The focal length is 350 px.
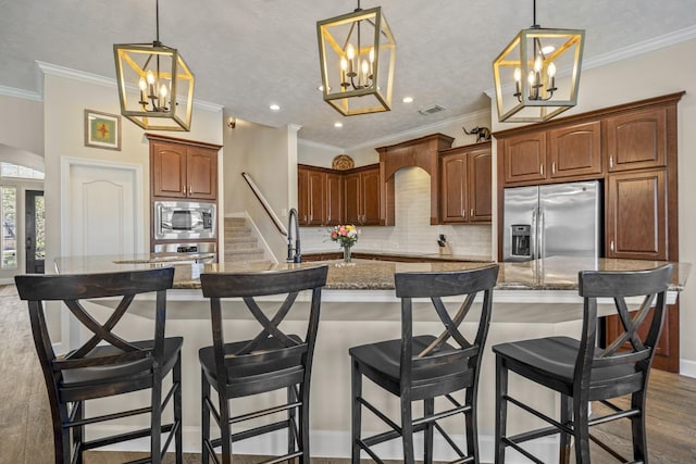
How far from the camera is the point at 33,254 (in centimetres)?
824

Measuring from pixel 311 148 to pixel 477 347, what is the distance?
5639mm

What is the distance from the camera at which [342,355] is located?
1867 millimetres

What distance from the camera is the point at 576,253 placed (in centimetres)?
335

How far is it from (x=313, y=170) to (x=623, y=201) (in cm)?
422

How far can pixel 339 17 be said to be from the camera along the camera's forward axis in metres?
1.58

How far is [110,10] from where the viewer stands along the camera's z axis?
2.57 metres

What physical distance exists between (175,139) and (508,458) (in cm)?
434

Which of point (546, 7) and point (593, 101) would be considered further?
point (593, 101)

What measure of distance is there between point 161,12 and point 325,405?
298 cm

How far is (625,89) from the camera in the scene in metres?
3.20

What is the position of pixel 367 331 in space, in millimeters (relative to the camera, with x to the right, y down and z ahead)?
(101, 533, 1842)

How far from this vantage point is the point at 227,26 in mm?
2787

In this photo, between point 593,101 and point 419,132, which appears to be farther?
point 419,132

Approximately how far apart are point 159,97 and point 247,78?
195 cm

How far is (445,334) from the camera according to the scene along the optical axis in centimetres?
125

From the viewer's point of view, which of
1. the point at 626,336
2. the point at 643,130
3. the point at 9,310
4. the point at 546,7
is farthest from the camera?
the point at 9,310

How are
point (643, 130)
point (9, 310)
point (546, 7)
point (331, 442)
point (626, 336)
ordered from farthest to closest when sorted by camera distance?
point (9, 310), point (643, 130), point (546, 7), point (331, 442), point (626, 336)

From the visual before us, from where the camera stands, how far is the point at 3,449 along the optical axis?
1.95m

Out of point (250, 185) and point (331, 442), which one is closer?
point (331, 442)

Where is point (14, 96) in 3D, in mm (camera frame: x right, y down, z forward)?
(-3875, -1581, 4020)

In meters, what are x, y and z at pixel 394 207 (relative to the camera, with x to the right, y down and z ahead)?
(0.80, -0.43, 5.97)

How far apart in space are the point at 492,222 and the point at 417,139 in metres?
1.72
